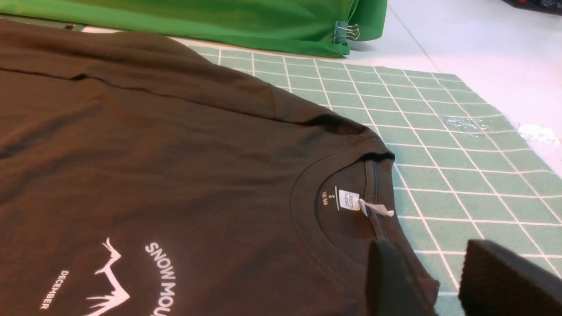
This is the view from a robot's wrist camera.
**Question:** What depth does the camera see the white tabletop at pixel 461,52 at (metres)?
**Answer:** 0.820 metres

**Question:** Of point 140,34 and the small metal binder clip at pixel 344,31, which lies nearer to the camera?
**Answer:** point 140,34

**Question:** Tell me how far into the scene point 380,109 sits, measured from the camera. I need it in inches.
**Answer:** 21.8 inches

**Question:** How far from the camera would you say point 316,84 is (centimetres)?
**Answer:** 59.3 centimetres

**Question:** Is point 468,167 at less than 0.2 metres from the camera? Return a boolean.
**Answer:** false

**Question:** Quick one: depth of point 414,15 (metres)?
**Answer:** 1.005 metres

